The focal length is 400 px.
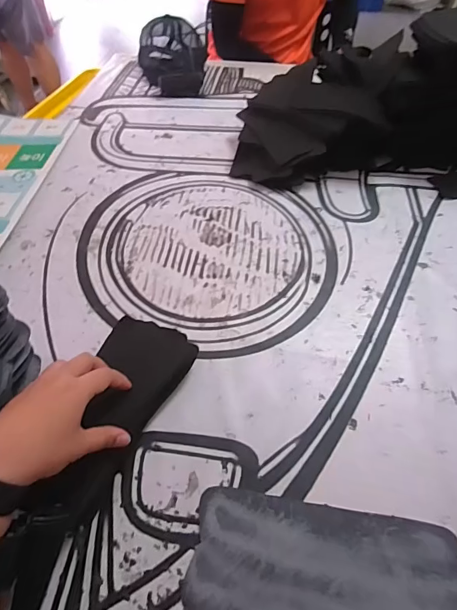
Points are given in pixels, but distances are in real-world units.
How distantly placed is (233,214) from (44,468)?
448mm

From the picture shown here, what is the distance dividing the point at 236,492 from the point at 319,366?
6.62 inches

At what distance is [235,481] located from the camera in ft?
1.369

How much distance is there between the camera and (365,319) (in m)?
0.538

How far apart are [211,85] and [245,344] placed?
2.431ft

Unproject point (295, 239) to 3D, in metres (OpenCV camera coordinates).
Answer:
(0.103, -0.103, 0.620)

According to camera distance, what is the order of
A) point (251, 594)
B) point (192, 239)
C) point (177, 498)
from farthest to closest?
point (192, 239) > point (177, 498) > point (251, 594)

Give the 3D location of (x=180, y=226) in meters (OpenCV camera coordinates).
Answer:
(-0.075, -0.125, 0.625)

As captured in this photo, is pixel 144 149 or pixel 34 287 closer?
pixel 34 287

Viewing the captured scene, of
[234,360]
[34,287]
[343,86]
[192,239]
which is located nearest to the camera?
[234,360]

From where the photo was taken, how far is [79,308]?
0.530 m

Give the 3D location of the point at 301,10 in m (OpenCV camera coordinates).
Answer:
(0.229, -0.919, 1.167)

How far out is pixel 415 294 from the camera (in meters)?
0.560

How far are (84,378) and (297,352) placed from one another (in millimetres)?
252

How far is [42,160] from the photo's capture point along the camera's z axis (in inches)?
28.49

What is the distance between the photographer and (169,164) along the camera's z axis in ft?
2.398

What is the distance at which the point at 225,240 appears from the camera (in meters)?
0.610

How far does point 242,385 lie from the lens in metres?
0.475

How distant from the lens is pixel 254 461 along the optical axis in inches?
16.88

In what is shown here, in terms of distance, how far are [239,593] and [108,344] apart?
0.871ft

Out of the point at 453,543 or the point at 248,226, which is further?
the point at 248,226

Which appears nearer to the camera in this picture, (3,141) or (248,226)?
(248,226)

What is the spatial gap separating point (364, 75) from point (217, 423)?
64.1 cm
